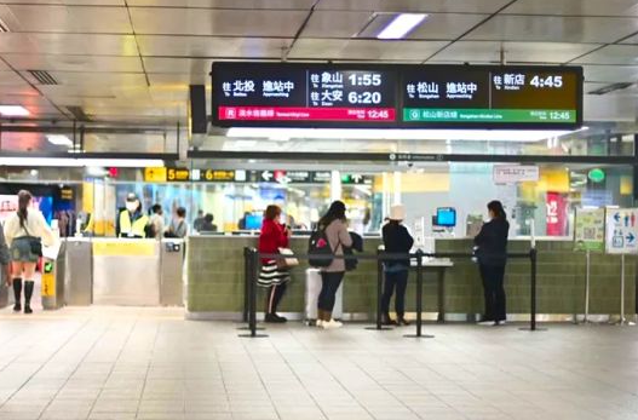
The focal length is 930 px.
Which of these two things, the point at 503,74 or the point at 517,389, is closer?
the point at 517,389

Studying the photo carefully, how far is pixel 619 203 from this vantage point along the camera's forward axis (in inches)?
652

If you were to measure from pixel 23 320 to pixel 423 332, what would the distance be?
5222mm

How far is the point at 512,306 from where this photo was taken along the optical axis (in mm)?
13258

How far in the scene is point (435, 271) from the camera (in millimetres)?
13175

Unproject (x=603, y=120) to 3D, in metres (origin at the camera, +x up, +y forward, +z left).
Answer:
(1.49, 15.78, -4.74)

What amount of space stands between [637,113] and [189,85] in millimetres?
7135

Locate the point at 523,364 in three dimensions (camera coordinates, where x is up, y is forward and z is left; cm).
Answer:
(-150, 910, -198)

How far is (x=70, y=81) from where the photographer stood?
41.3 feet

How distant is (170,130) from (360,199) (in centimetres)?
411

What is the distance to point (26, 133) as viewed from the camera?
1707cm

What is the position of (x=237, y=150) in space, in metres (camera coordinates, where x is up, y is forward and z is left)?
(0.86, 13.58, 1.18)

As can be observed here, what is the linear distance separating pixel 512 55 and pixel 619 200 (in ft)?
22.4

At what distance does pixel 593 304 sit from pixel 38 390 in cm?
871

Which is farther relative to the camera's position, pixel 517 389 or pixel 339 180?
pixel 339 180

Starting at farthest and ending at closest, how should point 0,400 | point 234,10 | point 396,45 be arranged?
point 396,45
point 234,10
point 0,400

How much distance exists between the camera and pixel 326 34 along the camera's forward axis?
9574 millimetres

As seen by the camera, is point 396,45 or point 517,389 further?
point 396,45

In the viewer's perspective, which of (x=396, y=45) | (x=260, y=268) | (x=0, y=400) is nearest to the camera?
(x=0, y=400)

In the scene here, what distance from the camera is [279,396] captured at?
7.21m

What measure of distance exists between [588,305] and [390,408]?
24.1 ft

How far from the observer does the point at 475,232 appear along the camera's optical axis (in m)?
13.5

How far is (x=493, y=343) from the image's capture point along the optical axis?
10761mm
